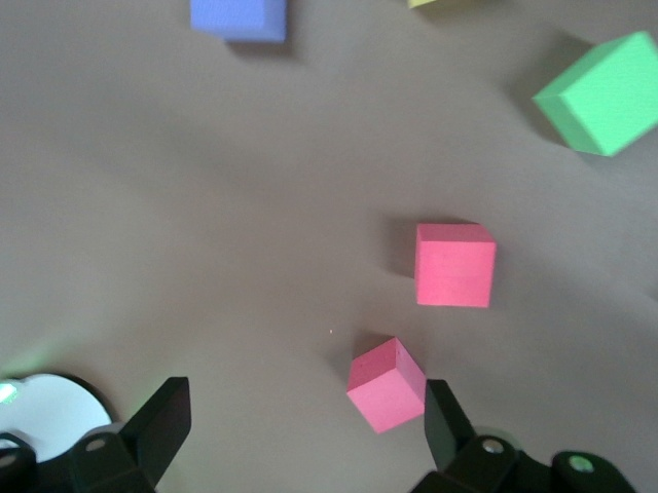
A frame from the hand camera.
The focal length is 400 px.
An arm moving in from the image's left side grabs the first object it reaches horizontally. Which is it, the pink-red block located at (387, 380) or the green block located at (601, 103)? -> the pink-red block
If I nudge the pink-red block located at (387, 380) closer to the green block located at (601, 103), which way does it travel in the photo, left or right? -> right
